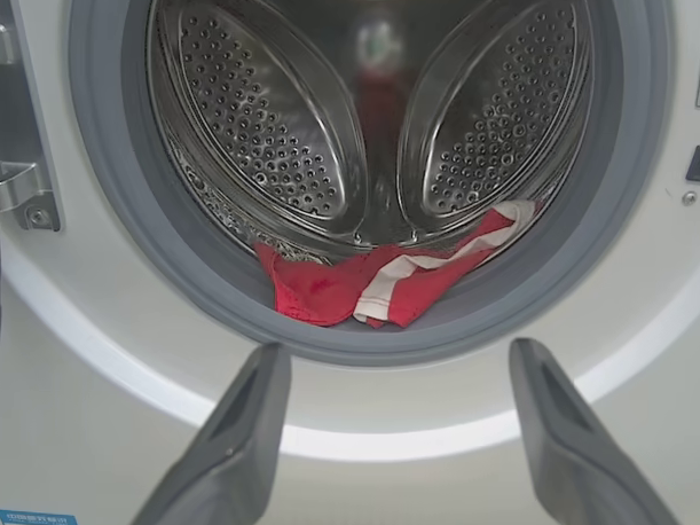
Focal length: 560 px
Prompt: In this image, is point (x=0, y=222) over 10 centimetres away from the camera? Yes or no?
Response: Yes

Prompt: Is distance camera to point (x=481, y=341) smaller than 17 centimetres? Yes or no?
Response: No

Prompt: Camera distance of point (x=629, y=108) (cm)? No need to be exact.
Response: ~26 centimetres

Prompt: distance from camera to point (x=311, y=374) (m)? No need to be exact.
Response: ~0.36 metres

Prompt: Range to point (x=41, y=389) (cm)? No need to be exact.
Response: ~35 centimetres

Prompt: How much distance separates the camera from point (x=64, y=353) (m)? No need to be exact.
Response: ~0.34 metres

